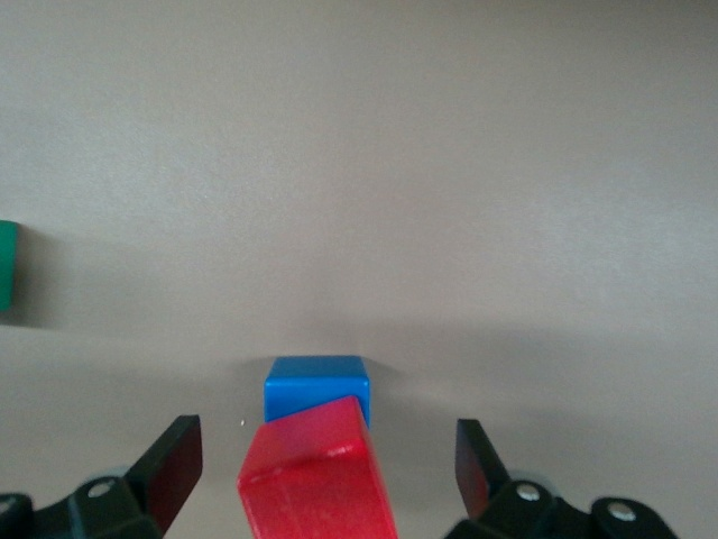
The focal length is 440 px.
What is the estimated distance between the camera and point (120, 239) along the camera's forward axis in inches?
9.34

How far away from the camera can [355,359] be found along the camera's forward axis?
24.0 cm

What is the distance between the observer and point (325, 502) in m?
0.154

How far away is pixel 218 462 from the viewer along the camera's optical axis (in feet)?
0.804

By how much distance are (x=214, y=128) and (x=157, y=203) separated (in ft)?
0.171

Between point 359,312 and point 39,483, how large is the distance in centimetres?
20.1

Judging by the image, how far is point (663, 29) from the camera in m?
0.256

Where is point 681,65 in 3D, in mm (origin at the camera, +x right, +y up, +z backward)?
(191, 123, -257)

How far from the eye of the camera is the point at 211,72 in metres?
0.237

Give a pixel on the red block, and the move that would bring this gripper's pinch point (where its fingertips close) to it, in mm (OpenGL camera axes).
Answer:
[320,477], offset (-4, -14, 10)

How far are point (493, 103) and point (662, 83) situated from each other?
0.105 meters

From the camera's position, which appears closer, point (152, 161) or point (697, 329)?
point (152, 161)

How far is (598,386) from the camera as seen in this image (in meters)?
0.260

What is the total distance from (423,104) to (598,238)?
13.0 cm

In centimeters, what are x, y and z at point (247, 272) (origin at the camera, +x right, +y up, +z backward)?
(-6.4, -0.1, -24.3)

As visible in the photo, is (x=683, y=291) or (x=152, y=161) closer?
(x=152, y=161)

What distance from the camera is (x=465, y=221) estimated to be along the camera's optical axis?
0.251m
